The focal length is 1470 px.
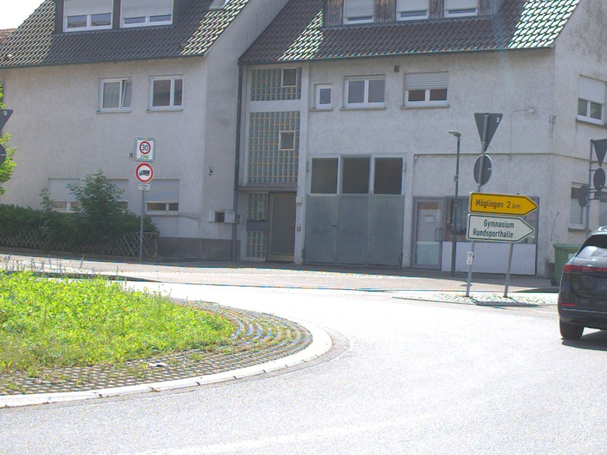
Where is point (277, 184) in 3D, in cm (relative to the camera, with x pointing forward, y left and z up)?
(4549, 80, 133)

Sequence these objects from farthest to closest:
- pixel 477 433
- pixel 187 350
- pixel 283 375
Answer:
pixel 187 350 → pixel 283 375 → pixel 477 433

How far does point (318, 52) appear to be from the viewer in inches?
1754

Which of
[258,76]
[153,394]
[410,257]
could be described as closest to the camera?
[153,394]

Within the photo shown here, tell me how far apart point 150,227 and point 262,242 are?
4.09 m

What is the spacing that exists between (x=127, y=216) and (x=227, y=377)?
107 feet

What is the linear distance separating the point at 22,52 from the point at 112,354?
38868 millimetres

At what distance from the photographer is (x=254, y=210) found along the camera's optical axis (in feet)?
151

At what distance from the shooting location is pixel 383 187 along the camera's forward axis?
43.3m

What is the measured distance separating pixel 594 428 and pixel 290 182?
34.9 meters

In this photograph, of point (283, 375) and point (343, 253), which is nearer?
point (283, 375)

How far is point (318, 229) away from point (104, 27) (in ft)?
34.6

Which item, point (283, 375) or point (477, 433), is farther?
point (283, 375)

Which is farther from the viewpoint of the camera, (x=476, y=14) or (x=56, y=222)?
(x=56, y=222)

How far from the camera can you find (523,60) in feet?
134

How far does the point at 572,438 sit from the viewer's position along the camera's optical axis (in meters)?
10.1

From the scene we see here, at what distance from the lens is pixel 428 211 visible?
42465mm

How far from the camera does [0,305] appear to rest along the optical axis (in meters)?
14.1

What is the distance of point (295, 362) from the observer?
42.8 ft

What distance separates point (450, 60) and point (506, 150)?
3.21 m

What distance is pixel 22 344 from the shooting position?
1189 cm

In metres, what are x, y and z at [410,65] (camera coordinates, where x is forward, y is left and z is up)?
(42.82, -3.12, 4.66)

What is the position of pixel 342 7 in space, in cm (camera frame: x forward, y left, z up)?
(4539, -119, 675)
